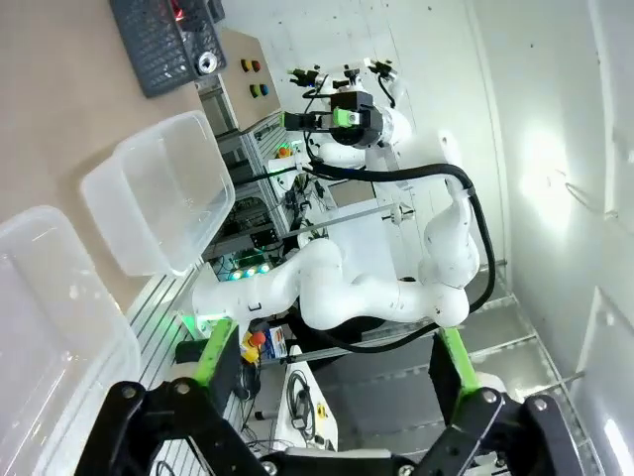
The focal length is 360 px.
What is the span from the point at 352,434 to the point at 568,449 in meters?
3.76

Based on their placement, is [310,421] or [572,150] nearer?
[310,421]

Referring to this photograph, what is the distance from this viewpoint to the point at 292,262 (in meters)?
0.92

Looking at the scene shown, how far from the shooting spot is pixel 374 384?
3616 millimetres

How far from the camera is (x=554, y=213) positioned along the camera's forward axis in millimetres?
2391

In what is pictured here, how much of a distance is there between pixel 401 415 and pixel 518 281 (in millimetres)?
1889

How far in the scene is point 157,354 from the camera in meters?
0.72

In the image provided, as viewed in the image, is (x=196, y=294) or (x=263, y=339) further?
(x=263, y=339)

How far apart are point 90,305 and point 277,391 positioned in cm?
91.8

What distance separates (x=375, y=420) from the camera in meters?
3.32

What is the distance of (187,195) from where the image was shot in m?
0.75

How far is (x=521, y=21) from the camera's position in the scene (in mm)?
1809

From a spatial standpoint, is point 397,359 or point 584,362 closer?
point 584,362

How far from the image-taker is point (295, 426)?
3.424 feet

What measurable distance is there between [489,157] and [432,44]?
1151 millimetres

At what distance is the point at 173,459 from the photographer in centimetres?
64.1

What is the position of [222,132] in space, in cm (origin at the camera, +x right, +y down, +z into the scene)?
(-49.3, -57.7, 177.1)

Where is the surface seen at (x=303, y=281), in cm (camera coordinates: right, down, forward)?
(-3.3, 9.5, 89.4)

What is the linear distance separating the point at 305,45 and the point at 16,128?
269.6 cm

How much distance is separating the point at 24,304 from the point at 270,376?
100.0 cm

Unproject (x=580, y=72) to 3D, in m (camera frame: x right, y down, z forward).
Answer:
(1.518, -0.982, 1.502)

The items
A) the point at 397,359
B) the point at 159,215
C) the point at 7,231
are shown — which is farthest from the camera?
the point at 397,359

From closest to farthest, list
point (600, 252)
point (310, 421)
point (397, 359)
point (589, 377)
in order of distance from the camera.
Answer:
1. point (310, 421)
2. point (600, 252)
3. point (589, 377)
4. point (397, 359)
